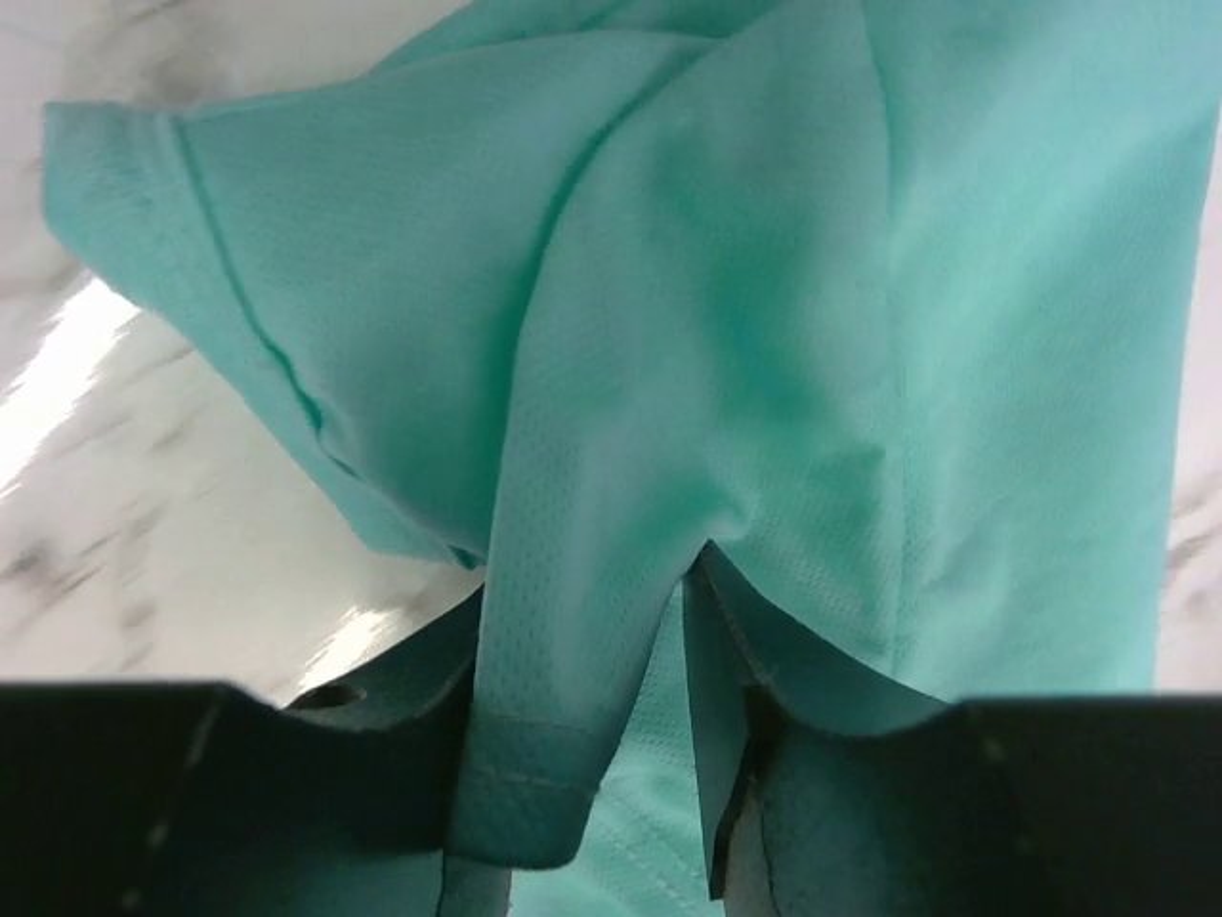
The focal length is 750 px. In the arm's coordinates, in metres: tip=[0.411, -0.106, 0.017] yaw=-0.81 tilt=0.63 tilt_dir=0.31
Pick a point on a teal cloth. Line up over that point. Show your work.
Teal cloth: at (600, 287)
Going straight down, the gripper lands at: (613, 555)
Offset right in the image ≈ -0.006 m
Offset up in the image ≈ 0.054 m
Image right, in the arm's axes = (cos(yaw), sin(yaw)) = (cos(-0.81), sin(-0.81)) = (0.689, -0.724)
Image up, in the arm's axes = (-sin(yaw), cos(yaw)) = (0.724, 0.689)
Move = offset right · image right + offset up · image up = -0.006 · (0.689, -0.724) + 0.054 · (0.724, 0.689) = (0.035, 0.042) m
Goal = tip + move = (0.411, -0.106) + (0.035, 0.042) = (0.446, -0.064) m
Distance to move = √(0.035² + 0.042²) = 0.055 m
Already lined up (within 0.02 m)? 0.055 ≥ 0.02, so no
